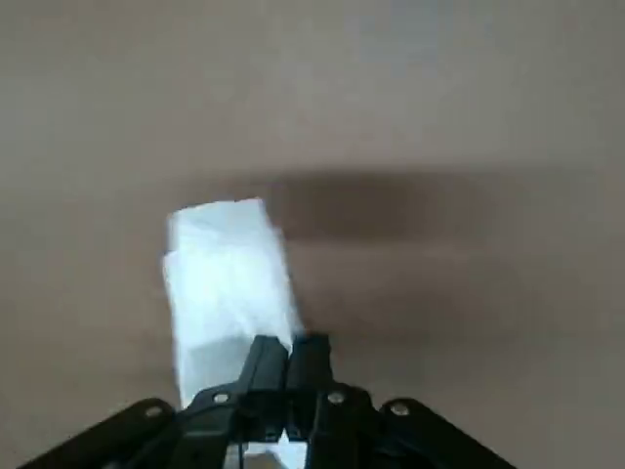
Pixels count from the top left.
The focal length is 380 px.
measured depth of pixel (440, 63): 14 cm
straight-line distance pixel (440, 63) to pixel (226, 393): 14 cm
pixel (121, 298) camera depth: 18 cm
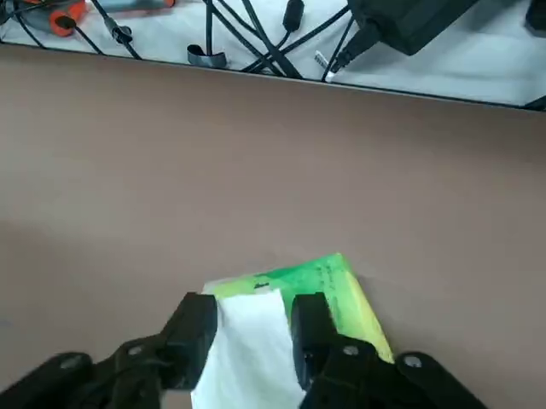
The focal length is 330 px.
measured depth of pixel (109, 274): 28 cm
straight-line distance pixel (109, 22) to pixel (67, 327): 34 cm
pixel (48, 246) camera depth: 31 cm
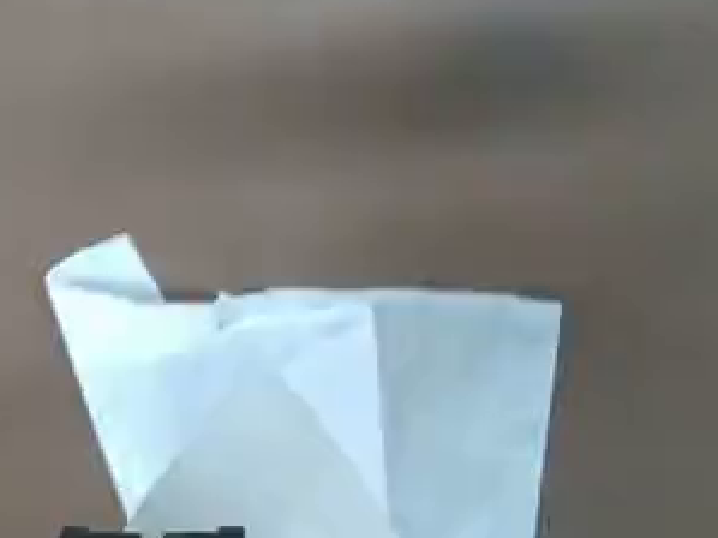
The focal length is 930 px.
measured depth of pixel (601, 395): 29 cm
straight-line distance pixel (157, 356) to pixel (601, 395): 13 cm
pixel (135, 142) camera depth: 27 cm
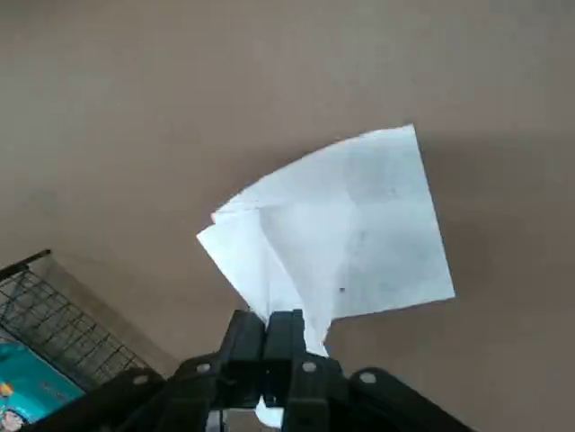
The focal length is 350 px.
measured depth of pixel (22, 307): 31 cm
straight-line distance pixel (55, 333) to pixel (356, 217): 29 cm
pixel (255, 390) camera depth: 11 cm
